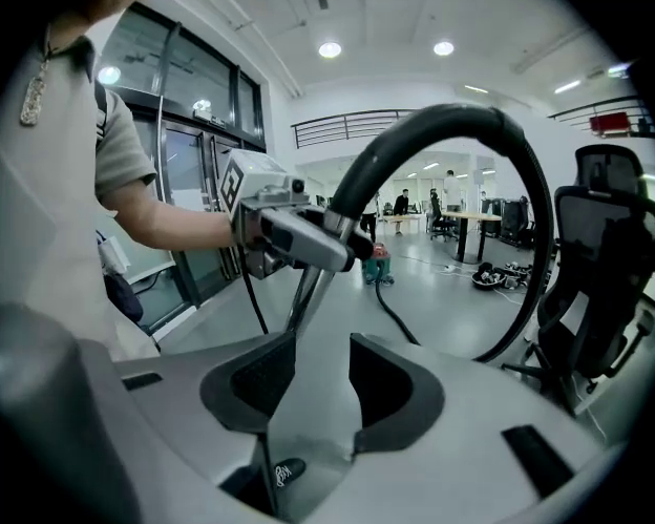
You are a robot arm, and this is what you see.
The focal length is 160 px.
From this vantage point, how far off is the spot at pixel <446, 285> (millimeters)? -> 1695 millimeters
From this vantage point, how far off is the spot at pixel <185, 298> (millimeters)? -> 1639 millimeters
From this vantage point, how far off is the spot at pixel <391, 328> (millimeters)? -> 1248 millimeters
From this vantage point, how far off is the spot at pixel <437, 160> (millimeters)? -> 4286 millimeters
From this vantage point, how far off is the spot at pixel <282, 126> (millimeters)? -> 3439 millimeters
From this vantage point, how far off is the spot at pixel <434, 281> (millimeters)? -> 1810 millimeters
